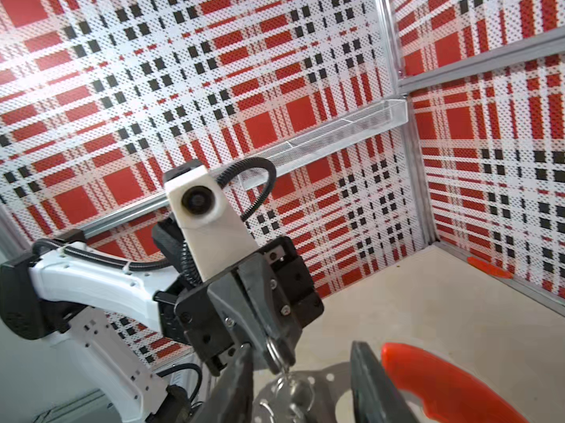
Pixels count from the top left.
sensor-to-surface at (207, 33) distance (mm) = 639
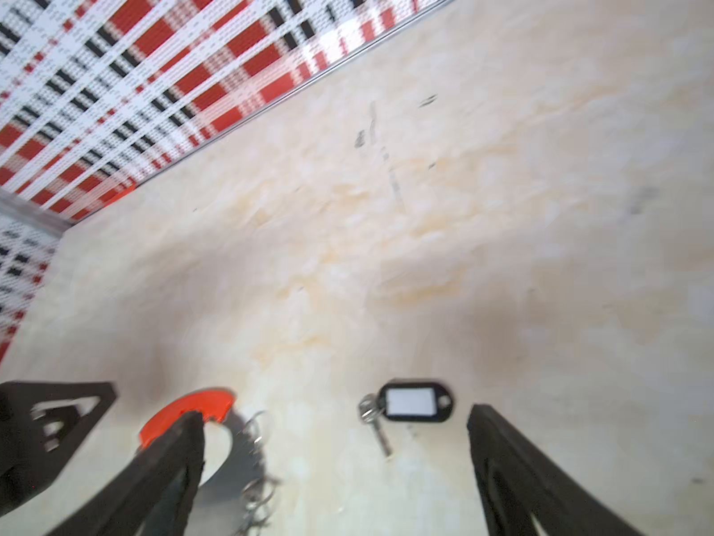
sensor-to-surface at (670, 424) distance (mm) = 152
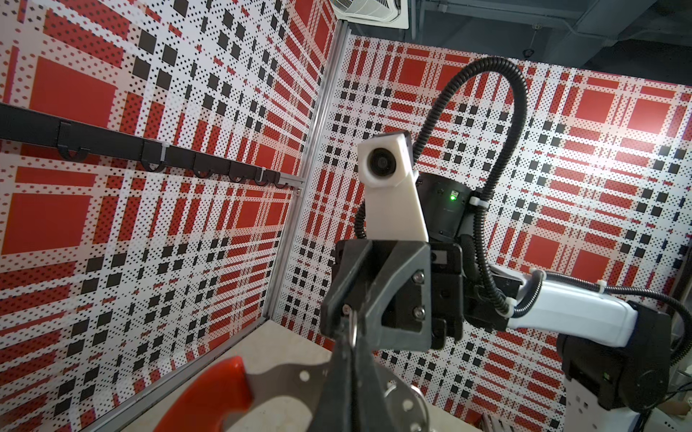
sensor-to-surface at (582, 328) distance (mm) = 282
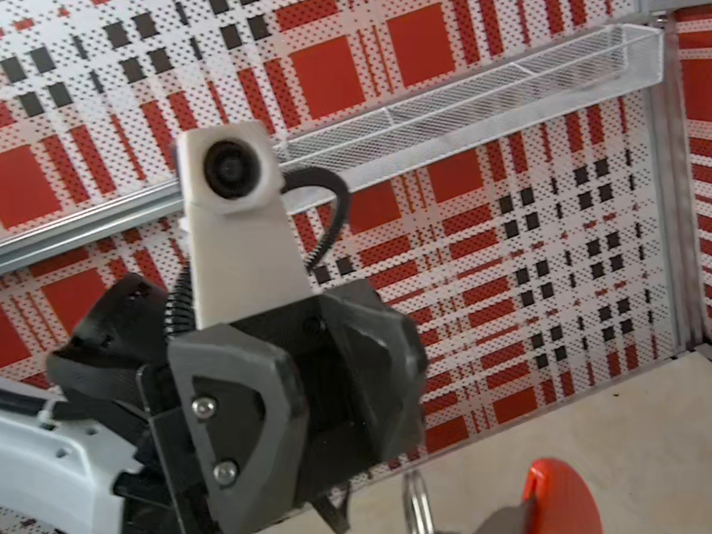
sensor-to-surface at (126, 379) distance (mm) = 268
